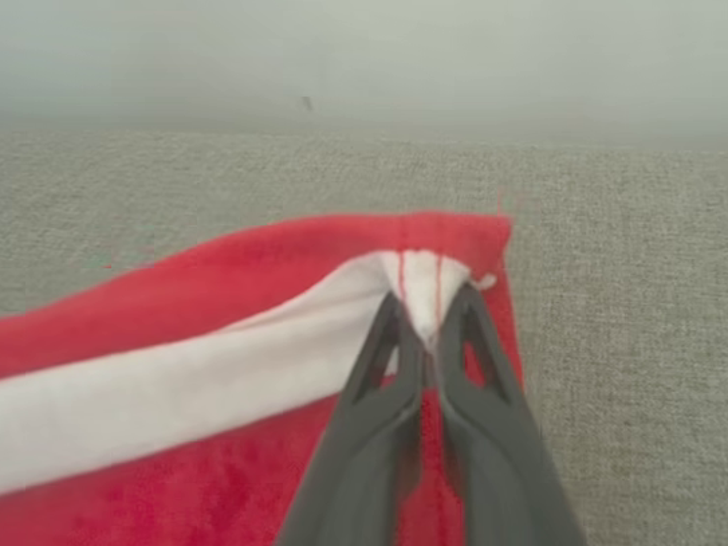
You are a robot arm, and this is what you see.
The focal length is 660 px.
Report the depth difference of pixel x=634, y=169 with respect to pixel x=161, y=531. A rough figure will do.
~6cm
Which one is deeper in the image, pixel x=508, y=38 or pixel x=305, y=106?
pixel x=305, y=106
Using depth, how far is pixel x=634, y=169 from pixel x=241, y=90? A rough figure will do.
~26cm
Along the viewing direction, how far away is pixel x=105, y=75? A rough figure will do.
~42cm
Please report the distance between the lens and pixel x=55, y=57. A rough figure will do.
~42cm
